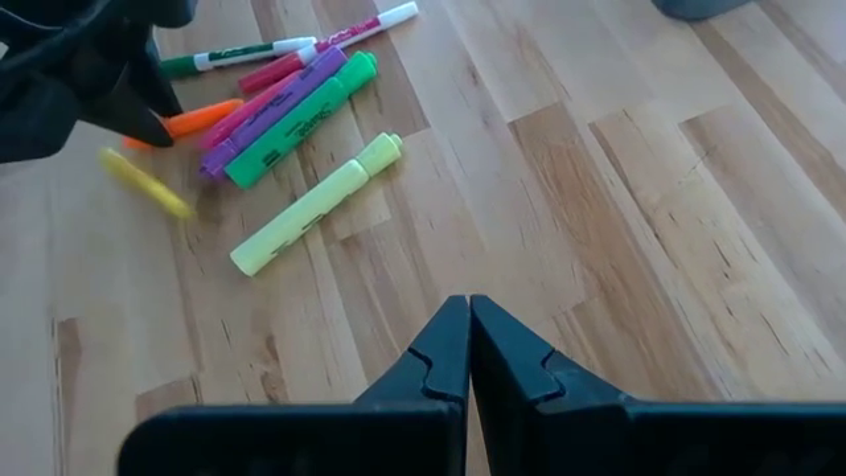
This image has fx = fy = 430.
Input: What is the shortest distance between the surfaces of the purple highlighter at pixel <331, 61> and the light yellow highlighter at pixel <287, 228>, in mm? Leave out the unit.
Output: 51
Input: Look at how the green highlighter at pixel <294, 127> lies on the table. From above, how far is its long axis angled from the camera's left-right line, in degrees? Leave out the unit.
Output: 44
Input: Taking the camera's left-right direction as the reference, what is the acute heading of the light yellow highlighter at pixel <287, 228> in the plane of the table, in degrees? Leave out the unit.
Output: 40
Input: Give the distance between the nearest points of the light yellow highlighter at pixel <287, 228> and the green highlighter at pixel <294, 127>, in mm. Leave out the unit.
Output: 34
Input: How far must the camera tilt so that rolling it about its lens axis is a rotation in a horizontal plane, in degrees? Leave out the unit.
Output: 20
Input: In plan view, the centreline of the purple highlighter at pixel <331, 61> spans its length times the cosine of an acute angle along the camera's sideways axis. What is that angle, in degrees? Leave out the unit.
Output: 45
